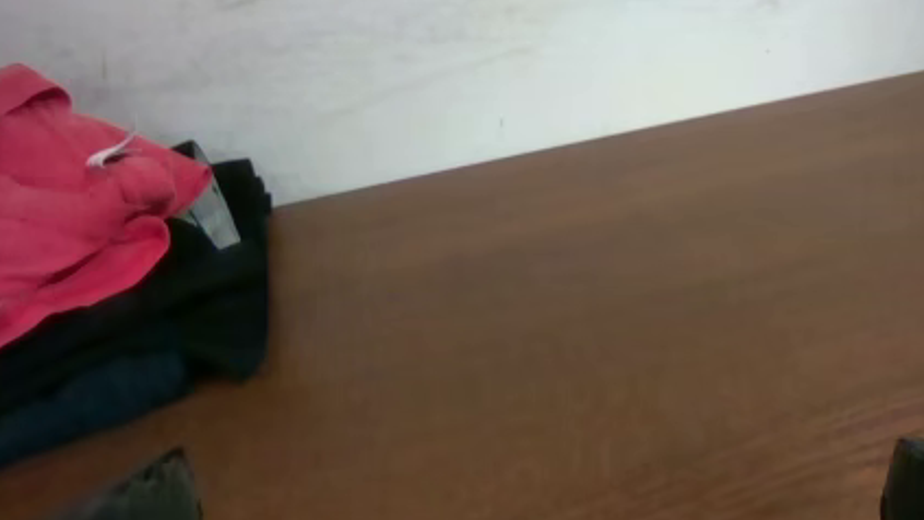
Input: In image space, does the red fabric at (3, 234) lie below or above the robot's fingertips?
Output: above
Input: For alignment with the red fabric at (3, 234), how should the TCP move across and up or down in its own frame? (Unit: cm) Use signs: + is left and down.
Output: (28.5, 9.3)
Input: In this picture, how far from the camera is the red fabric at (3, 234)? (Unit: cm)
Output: 36.9
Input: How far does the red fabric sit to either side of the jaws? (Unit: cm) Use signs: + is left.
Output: 28.5
